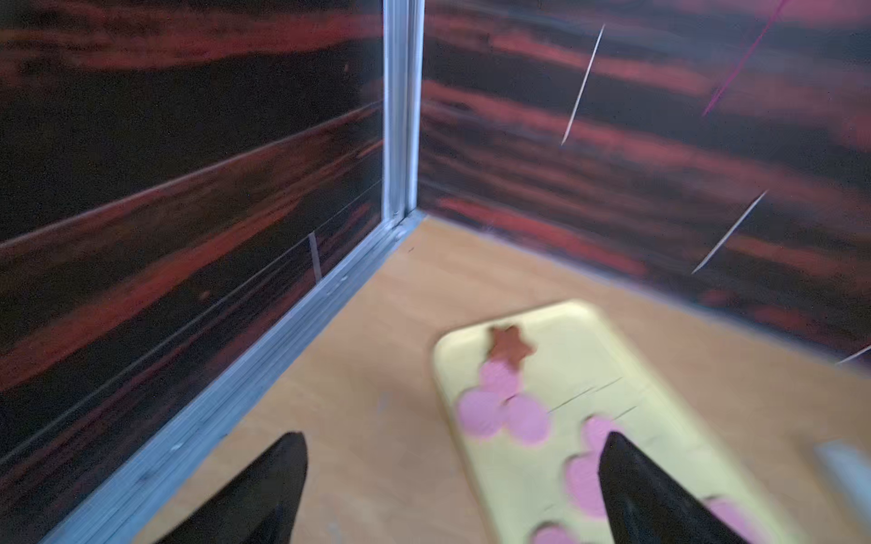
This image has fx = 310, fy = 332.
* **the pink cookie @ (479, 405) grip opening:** 4.4 cm
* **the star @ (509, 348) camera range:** 34.3 cm
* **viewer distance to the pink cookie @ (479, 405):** 29.0 cm
